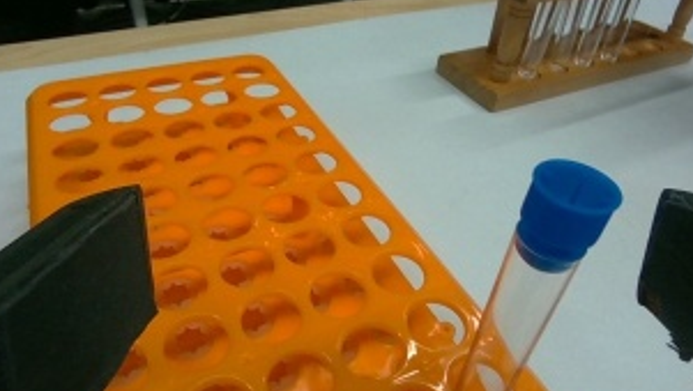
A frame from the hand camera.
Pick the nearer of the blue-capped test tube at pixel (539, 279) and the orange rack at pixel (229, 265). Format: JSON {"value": "blue-capped test tube"}
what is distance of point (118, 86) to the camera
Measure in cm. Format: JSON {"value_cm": 25.6}
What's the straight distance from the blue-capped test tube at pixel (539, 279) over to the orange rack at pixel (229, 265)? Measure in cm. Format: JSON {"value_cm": 10.3}
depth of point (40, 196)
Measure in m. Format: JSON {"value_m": 0.185}
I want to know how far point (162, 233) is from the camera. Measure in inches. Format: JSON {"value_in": 7.0}
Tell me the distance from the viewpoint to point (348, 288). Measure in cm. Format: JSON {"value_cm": 16.6}
